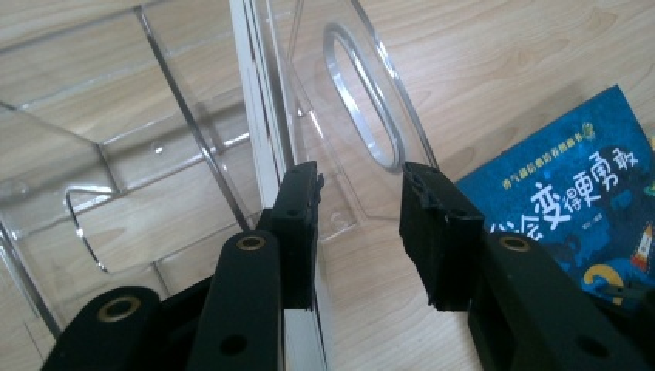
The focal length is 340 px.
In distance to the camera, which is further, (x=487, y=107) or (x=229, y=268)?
(x=487, y=107)

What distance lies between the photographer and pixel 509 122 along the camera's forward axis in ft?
1.029

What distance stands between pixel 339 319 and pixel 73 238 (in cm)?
20.9

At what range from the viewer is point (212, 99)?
0.267 meters

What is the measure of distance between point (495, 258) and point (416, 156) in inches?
3.27

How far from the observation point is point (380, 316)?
27.8cm

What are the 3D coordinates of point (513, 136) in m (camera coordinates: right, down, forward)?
(0.175, -0.046, 0.313)

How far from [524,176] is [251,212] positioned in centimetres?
22.7

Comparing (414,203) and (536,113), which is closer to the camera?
(414,203)

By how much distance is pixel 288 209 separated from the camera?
0.083 m

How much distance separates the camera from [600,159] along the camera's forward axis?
0.964ft

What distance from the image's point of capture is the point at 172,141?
0.260 meters

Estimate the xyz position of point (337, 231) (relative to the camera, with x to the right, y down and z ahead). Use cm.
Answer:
(0.8, 3.7, 27.7)

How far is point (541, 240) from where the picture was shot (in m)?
0.277

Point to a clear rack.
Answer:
(139,192)

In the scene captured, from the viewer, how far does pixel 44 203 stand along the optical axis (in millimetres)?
241

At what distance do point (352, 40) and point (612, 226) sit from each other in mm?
294

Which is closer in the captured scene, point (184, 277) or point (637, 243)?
point (184, 277)
